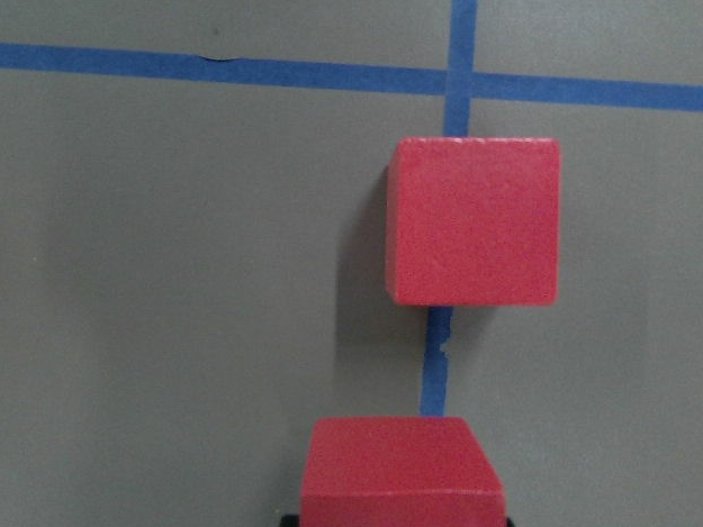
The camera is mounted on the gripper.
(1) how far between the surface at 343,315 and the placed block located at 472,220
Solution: 7.3 cm
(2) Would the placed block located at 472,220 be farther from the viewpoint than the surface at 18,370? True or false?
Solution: false
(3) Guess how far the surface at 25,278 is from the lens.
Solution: 21.3 cm
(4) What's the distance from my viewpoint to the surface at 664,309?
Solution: 20.5 cm
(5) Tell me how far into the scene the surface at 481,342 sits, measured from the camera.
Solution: 20.8 cm
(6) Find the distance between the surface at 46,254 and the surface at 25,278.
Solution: 1.3 cm
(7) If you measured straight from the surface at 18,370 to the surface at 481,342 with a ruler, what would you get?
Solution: 19.1 cm
